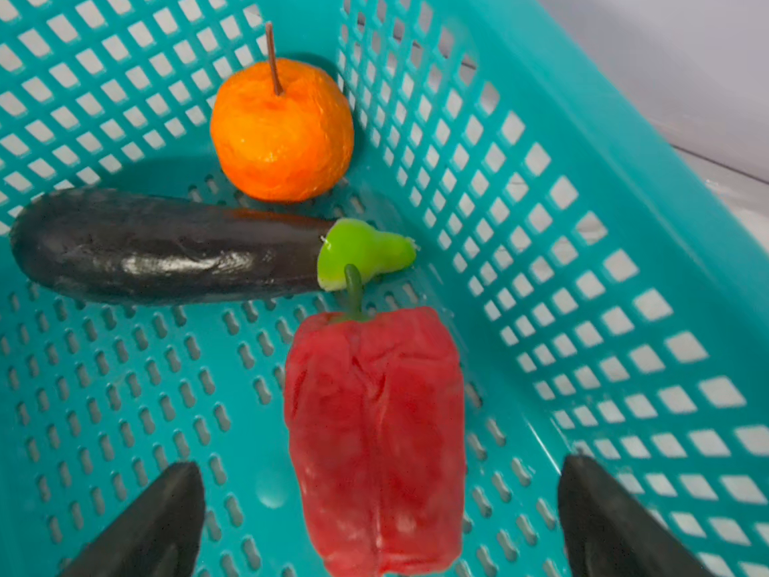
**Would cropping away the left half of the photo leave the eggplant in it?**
No

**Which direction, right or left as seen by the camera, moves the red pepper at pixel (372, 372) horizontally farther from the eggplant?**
Right

